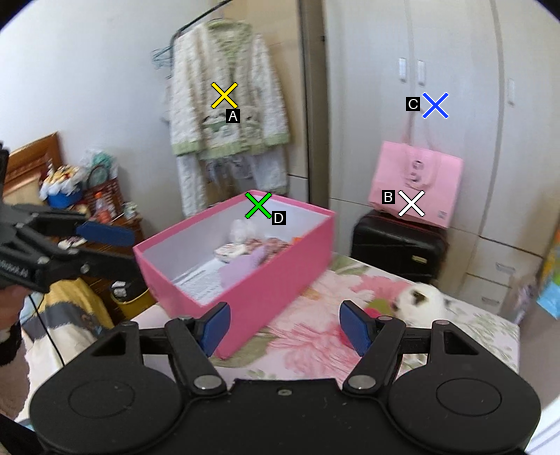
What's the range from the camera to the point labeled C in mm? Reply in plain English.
Seen from the camera, the point labeled C lies at a depth of 727 millimetres.

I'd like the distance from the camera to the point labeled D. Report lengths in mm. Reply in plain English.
The z-distance from the camera to the point labeled D is 562 millimetres.

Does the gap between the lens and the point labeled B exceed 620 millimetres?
Yes.

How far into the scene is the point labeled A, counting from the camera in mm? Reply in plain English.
From where the picture was taken, the point labeled A is about 935 millimetres away.

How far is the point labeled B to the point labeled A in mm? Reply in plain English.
The real-world distance between the point labeled B and the point labeled A is approximately 852 millimetres.

